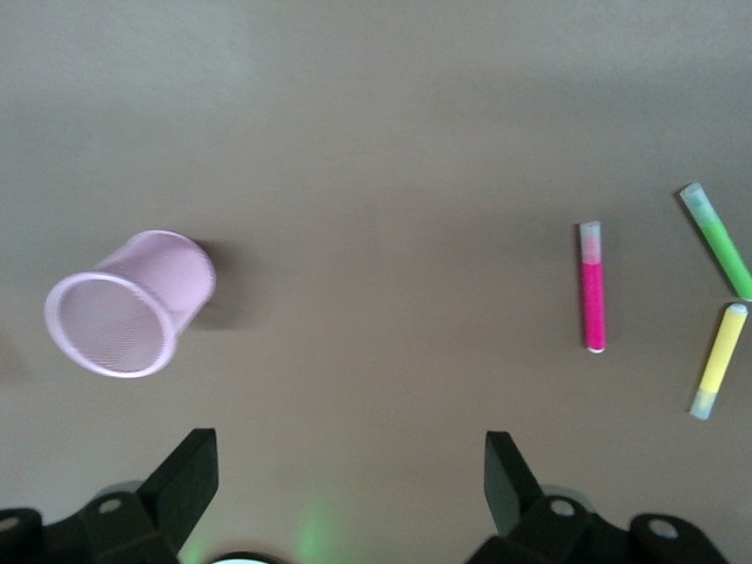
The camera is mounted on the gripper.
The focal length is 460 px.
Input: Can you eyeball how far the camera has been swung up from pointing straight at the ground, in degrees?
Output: 25
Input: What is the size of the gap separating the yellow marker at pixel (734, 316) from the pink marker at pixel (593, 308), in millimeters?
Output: 101
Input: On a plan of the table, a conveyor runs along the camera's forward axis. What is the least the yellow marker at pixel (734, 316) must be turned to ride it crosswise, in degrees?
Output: 87
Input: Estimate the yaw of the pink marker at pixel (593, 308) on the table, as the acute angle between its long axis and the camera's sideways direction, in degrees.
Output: 77
